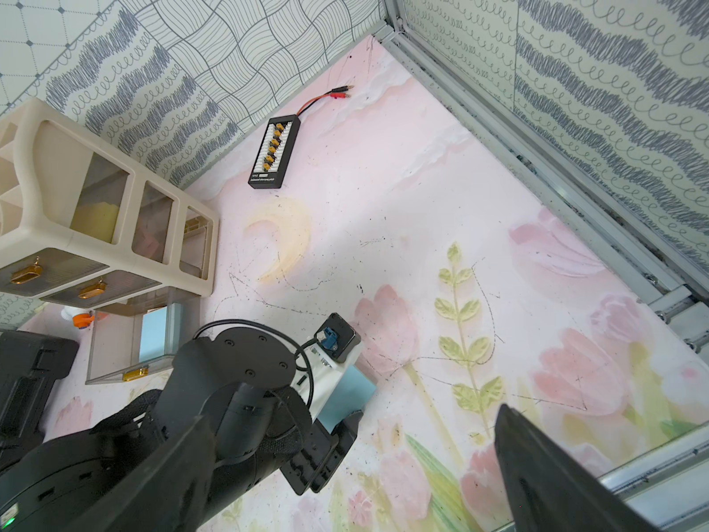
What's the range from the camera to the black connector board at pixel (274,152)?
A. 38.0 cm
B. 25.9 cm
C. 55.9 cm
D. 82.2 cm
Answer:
C
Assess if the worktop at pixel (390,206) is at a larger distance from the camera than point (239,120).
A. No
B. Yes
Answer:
A
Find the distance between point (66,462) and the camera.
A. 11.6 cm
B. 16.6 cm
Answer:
B
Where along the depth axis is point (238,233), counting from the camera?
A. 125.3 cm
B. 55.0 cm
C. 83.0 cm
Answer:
B
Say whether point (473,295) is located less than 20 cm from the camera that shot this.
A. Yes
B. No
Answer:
B
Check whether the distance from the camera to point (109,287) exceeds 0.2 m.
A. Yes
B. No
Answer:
A
